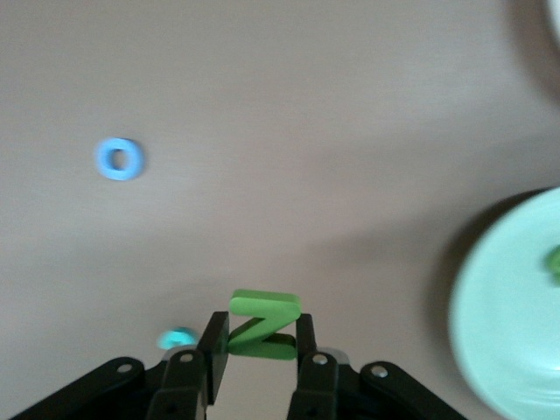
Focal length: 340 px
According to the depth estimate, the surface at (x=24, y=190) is 277 millimeters from the camera.
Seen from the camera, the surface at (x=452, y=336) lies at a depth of 280 millimeters.
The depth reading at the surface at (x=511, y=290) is 263 millimeters.
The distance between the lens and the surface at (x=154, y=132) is 265 millimeters.
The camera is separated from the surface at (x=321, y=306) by 281 millimeters.
